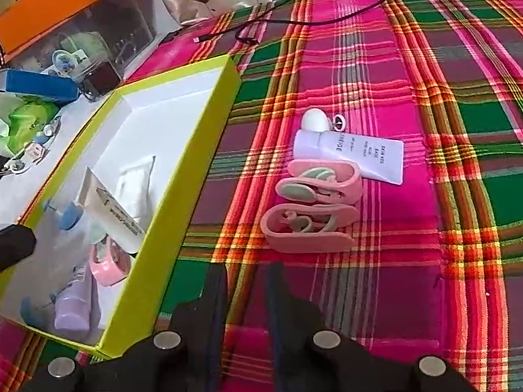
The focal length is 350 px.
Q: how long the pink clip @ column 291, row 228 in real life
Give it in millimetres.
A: 42 millimetres
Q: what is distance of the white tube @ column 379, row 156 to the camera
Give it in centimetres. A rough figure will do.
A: 20 centimetres
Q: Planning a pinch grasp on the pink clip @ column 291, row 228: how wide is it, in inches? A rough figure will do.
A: 1 inch
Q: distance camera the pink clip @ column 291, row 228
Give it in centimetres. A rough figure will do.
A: 18 centimetres
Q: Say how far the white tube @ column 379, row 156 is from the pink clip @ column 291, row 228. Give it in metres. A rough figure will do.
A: 0.07 metres
